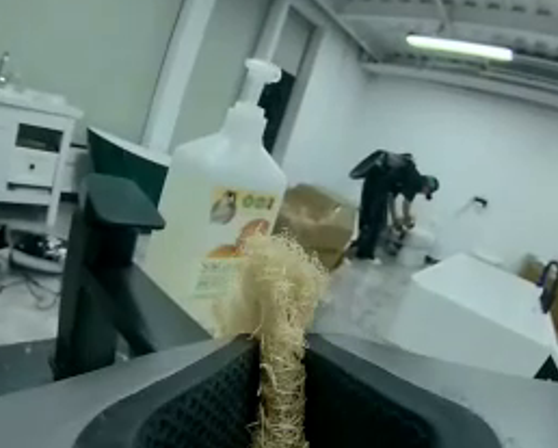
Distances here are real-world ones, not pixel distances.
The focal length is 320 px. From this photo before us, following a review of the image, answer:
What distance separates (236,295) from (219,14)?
3617 mm

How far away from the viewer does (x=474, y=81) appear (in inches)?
146.48

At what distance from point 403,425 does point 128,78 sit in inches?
124.27

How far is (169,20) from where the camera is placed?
261.1 centimetres

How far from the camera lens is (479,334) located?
4.543ft

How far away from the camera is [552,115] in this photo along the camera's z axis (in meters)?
3.35

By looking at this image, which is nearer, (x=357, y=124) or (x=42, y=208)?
(x=42, y=208)

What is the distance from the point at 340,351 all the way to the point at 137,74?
315.7 centimetres

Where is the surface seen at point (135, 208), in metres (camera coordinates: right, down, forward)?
(-0.094, -0.008, 0.205)

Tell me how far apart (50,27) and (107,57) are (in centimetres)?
53.2

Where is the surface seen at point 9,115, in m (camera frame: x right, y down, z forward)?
(-1.614, -0.599, 1.551)

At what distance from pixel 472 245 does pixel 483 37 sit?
2624 mm

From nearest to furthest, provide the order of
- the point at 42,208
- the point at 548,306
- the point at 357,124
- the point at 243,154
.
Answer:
the point at 243,154, the point at 548,306, the point at 42,208, the point at 357,124

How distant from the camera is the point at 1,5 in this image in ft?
5.24

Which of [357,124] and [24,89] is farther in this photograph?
[357,124]

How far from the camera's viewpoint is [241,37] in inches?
127.94

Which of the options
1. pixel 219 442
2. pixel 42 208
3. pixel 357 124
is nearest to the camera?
pixel 219 442

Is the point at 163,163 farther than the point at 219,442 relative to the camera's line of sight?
Yes

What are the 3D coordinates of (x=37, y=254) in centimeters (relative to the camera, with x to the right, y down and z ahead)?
(-123.6, 18.8, 147.5)

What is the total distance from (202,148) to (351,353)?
0.659 ft

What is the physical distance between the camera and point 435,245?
4.30m

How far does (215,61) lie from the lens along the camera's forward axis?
3.15m

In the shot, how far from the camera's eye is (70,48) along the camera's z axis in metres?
2.11
